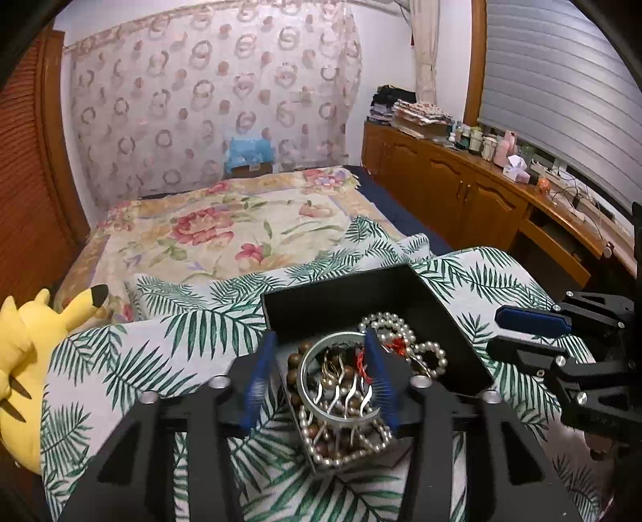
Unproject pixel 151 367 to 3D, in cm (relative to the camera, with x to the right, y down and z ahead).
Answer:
(-15.4, 8.6, 17.4)

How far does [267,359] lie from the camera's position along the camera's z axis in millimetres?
98

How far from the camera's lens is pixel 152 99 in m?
1.095

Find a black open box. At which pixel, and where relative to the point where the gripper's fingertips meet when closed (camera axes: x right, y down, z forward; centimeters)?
(361, 289), offset (3.4, -2.1, 7.2)

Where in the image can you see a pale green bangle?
(341, 386)

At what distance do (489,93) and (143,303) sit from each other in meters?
2.161

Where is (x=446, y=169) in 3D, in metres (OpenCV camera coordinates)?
(0.743, -0.613, 1.227)

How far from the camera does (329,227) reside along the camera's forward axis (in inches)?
34.73

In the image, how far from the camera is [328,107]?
1624mm

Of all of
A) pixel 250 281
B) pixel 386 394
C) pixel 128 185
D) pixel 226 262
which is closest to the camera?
pixel 386 394

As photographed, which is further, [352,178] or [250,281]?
[352,178]

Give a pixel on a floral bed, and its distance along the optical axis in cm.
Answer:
(225, 225), 87.9 cm

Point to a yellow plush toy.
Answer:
(24, 361)

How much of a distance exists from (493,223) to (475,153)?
1.956ft

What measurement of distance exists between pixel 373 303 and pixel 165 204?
117.6 cm

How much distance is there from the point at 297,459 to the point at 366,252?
0.495m

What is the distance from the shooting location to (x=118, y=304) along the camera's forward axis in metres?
0.530

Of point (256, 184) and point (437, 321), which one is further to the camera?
point (256, 184)

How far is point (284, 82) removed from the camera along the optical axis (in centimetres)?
141.4

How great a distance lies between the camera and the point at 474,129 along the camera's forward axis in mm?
1228

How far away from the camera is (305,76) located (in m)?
1.418
